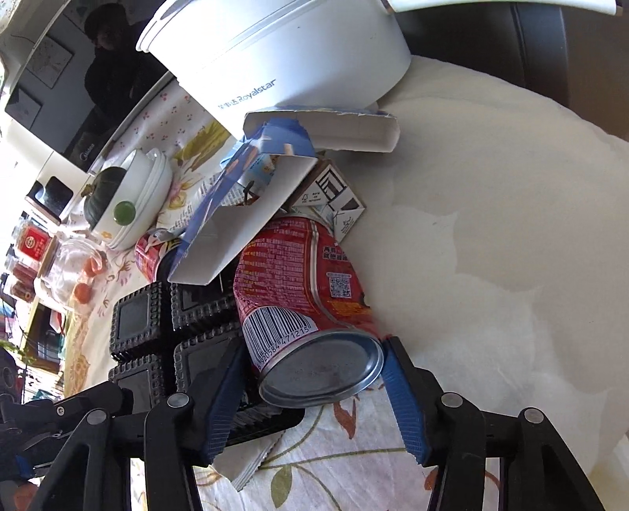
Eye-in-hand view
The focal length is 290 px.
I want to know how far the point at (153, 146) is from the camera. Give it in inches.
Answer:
17.3 in
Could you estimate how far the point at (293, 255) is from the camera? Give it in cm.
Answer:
11.2 cm
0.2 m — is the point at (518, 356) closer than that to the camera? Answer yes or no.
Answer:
Yes
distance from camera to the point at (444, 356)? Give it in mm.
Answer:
119 mm
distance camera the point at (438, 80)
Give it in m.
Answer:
0.207 m
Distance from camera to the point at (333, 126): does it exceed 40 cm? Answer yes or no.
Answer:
No
